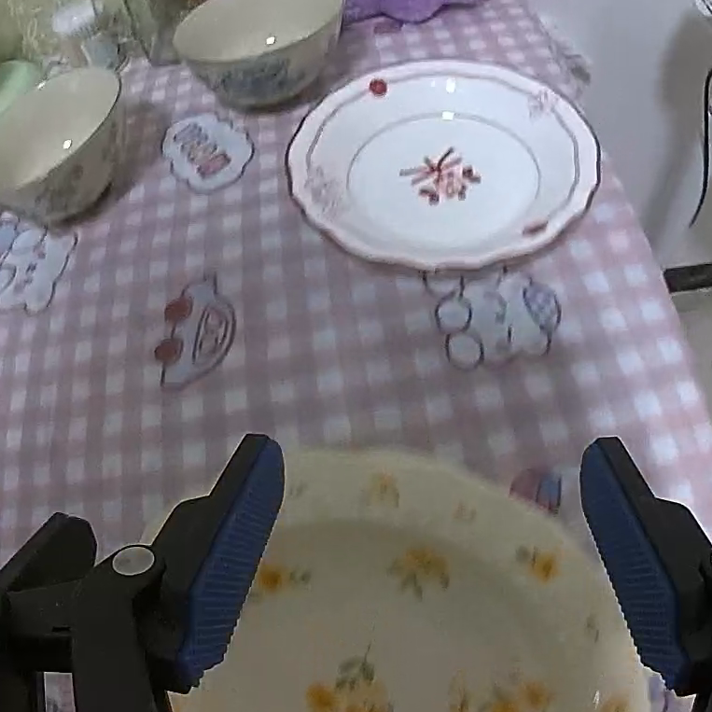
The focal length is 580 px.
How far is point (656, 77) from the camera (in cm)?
66.5
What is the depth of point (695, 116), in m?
0.725
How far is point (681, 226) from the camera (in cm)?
95.1
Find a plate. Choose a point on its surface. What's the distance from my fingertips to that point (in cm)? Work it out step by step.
Where the fingertips would meet: at (435, 459), depth ≈ 12.9 cm
Plate: at (422, 164), depth ≈ 34.6 cm
Ahead = object depth - fingertip depth = 34.6 - 12.9 = 21.7 cm
Right of the fingertips ≈ -0.6 cm
Down from the fingertips ≈ -12.0 cm
Total distance = √(ahead² + right² + down²) = √(21.7² + (-0.6)² + (-12.0)²) = 24.8 cm
